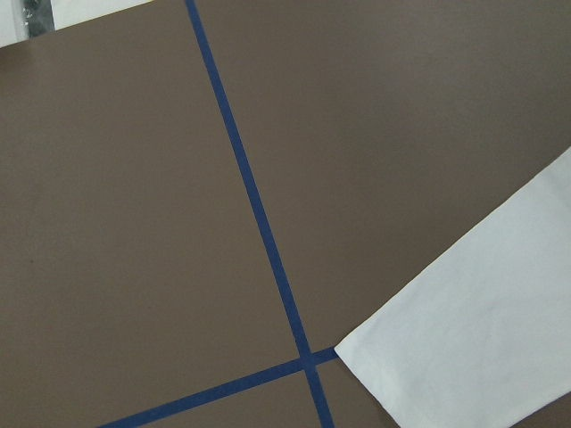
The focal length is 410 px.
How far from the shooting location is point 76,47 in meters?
0.425

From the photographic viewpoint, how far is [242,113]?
40.3cm

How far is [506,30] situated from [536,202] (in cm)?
18.5

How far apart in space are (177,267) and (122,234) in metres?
0.059

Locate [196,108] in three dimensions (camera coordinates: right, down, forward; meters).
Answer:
(-0.087, -0.106, 0.405)

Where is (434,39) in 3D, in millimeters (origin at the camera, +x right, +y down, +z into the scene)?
(152, -180, 422)

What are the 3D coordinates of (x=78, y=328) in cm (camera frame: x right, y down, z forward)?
(-17.6, 9.5, 35.2)

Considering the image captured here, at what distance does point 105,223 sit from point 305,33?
0.891 feet

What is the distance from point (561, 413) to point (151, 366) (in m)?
0.334

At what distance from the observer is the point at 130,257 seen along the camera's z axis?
36.8 centimetres

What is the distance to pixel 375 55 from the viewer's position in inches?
16.46

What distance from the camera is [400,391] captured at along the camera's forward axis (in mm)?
335

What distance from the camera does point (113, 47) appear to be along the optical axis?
0.425 m

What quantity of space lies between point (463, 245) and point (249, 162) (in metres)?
0.207

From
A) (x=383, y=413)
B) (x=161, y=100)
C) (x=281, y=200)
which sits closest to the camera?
(x=383, y=413)

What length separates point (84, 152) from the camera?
394 millimetres

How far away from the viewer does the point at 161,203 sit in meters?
0.380

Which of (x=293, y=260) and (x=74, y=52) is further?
(x=74, y=52)

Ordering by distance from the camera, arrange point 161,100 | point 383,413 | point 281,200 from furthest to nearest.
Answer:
point 161,100, point 281,200, point 383,413

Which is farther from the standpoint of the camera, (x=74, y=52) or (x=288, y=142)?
(x=74, y=52)

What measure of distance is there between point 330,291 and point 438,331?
9.5 centimetres

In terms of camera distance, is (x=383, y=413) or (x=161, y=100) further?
(x=161, y=100)

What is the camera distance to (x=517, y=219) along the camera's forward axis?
1.219 feet
